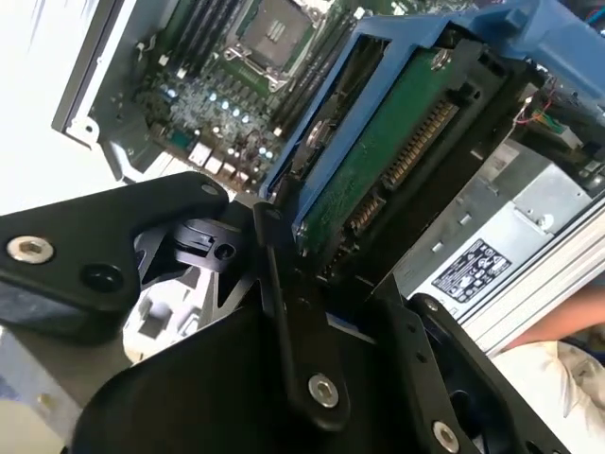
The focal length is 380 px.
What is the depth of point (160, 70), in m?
0.40
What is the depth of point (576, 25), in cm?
7.3
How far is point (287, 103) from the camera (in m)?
0.42
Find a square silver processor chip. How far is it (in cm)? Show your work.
Location: (278, 27)
Opposite edges: (253, 19), (296, 47)
Apparent span = √((296 - 253)² + (47 - 19)²) = 51 px
Real span ≈ 5.1 cm
Depth = focal length · real span / apparent span = 380 · 5.1 / 51 = 38.0 cm
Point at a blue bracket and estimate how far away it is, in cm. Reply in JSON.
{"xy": [539, 30], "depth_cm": 7.5}
